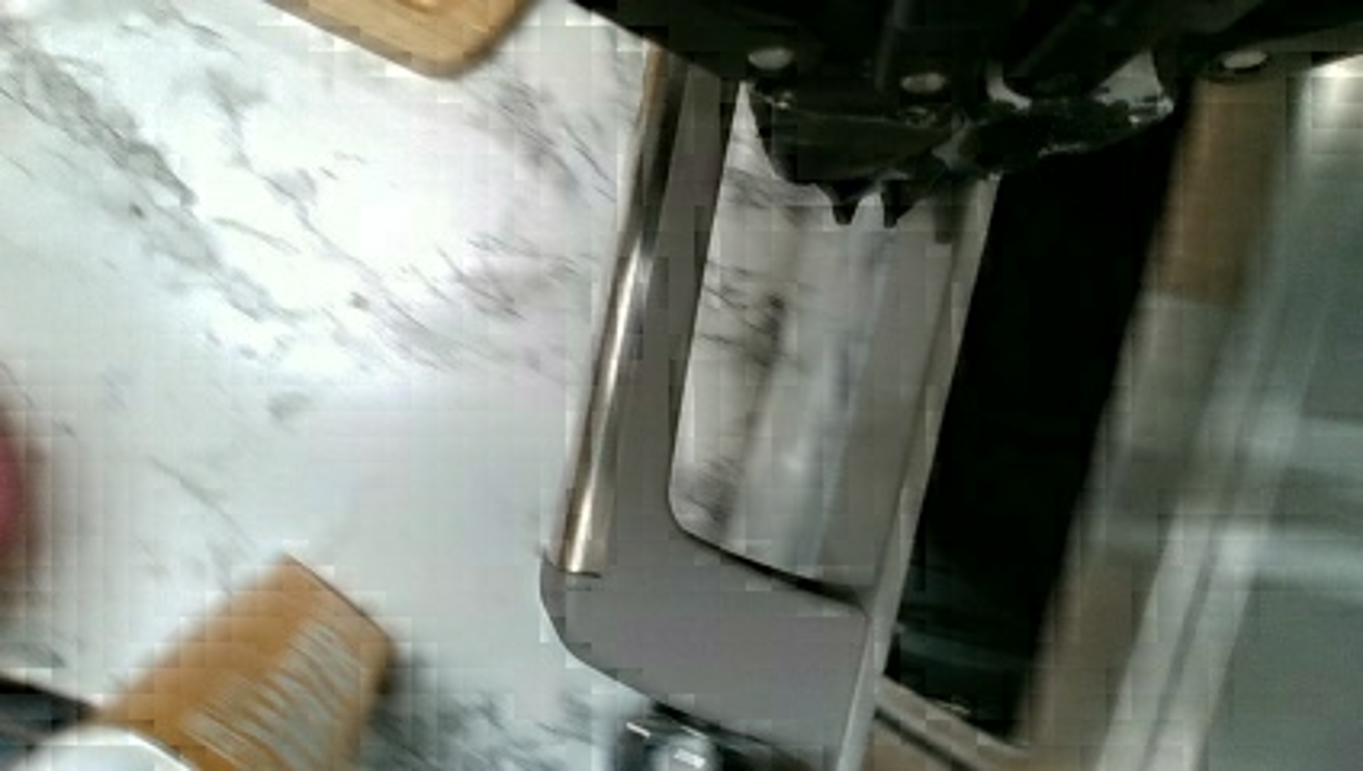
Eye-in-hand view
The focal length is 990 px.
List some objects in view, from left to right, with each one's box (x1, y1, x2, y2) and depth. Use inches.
red round object: [0, 434, 23, 553], 12.9 in
brown cardboard package: [93, 559, 392, 771], 10.1 in

